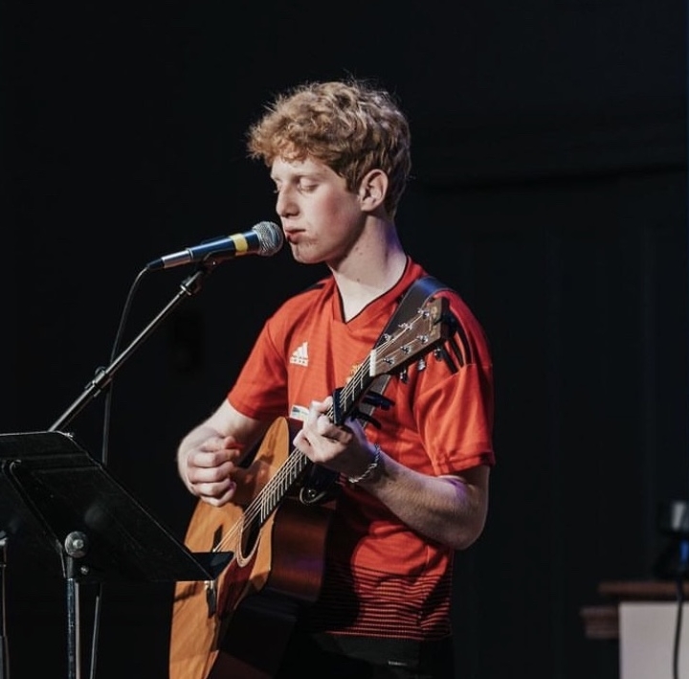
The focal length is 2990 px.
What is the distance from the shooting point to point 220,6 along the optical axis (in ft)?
42.3

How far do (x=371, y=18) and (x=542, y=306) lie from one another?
1418mm

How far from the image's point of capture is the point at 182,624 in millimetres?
5828

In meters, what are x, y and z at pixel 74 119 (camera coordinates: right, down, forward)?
(-1.18, -0.96, 13.02)

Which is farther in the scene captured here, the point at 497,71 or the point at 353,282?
the point at 497,71

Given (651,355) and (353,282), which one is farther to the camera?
(651,355)

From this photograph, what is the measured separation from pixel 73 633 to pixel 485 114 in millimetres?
7015

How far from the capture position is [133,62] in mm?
13023

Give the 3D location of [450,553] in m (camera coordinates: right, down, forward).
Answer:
(0.18, 0.37, 5.13)

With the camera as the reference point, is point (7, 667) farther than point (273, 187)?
No

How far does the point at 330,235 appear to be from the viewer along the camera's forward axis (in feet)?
17.2

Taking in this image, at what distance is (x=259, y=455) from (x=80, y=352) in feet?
23.9

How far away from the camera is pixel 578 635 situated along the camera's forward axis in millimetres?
11711

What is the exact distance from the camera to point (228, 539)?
566cm

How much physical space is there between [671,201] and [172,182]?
235cm

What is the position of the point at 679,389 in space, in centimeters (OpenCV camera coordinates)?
(128, 19, 1138)

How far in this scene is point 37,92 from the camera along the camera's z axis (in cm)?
1309

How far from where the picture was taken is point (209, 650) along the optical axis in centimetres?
532

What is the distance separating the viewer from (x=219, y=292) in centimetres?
1270

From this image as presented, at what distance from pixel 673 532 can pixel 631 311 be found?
118 inches

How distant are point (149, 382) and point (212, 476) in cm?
738
